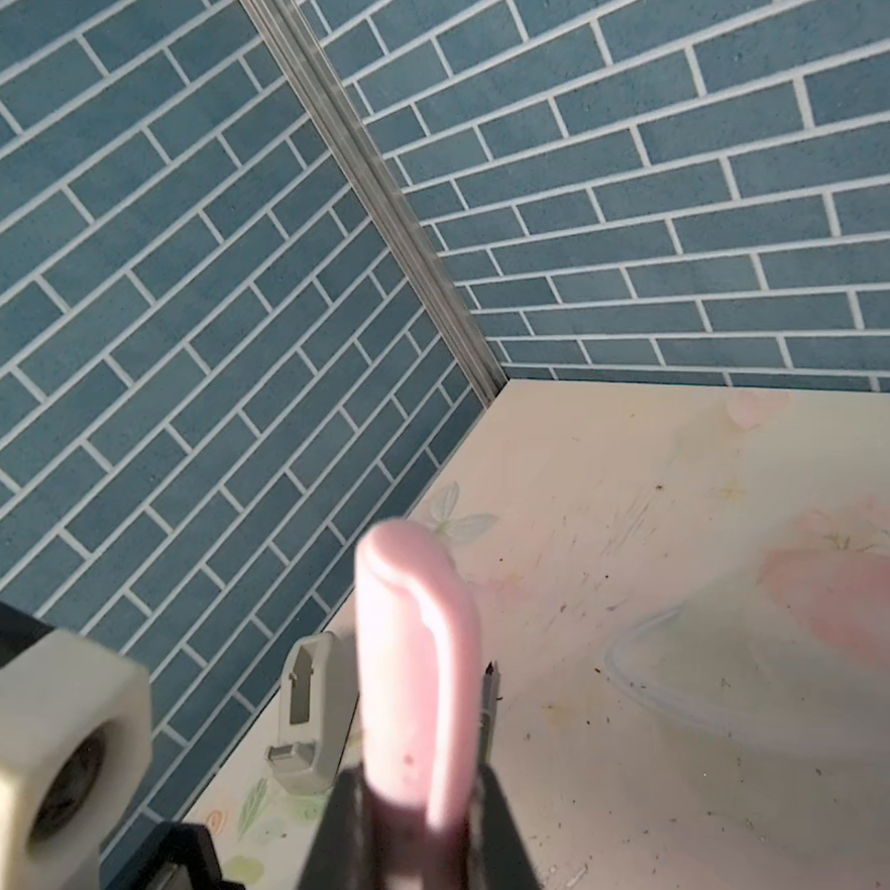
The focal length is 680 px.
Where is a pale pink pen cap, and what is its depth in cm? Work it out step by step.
Location: (422, 663)
Edges: (363, 753), (477, 748)
Size in the image = √((477 - 363)² + (753 - 748)²) = 114 px
True size ≈ 1.4 cm
Distance = focal length · true size / size in the image = 680 · 1.4 / 114 = 8.4 cm
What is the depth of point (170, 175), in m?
0.647
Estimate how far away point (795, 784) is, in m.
0.392
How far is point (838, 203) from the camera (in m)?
0.486
